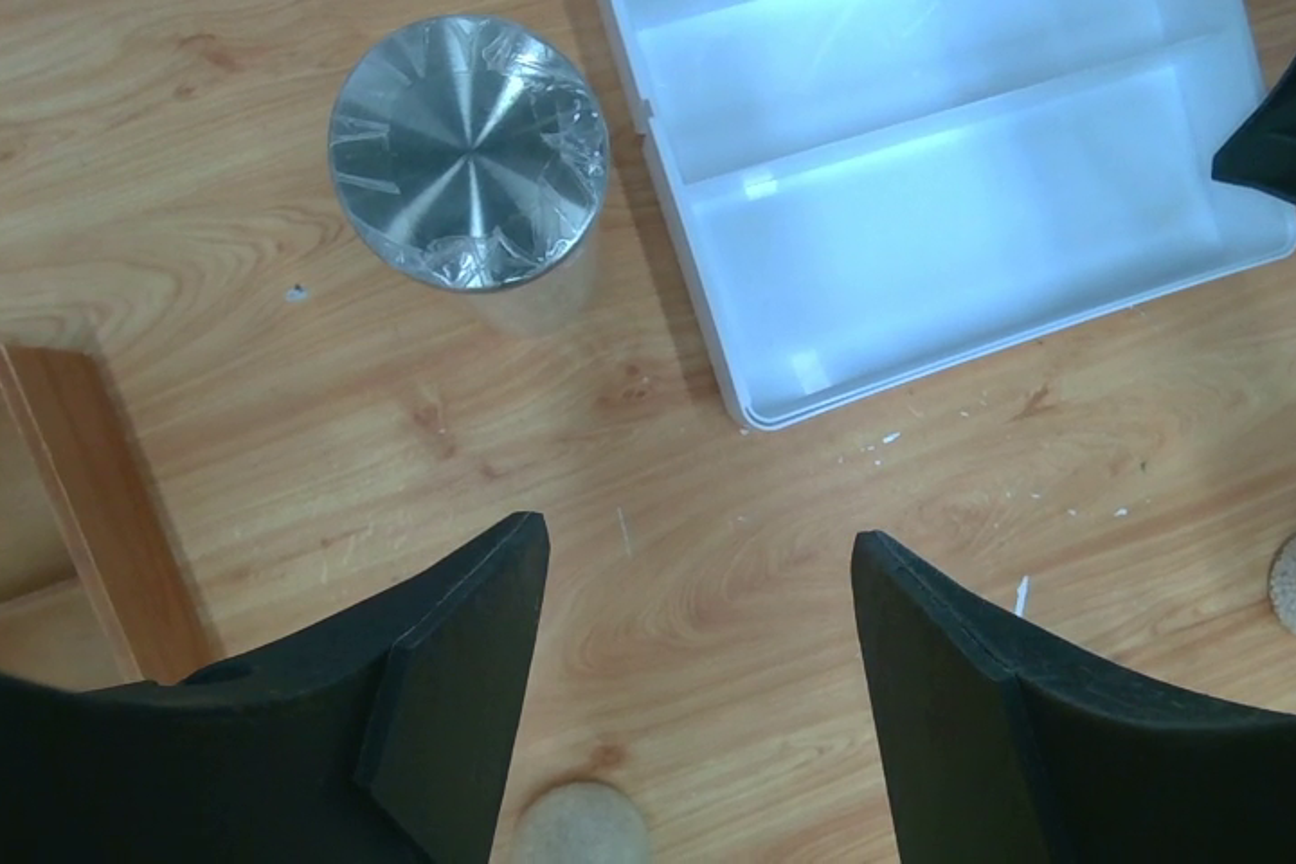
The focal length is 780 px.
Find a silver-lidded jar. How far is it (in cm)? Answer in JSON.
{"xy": [470, 152], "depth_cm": 19.2}
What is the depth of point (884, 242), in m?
0.363
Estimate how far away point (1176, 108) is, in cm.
37.7
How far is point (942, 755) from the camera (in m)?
0.090
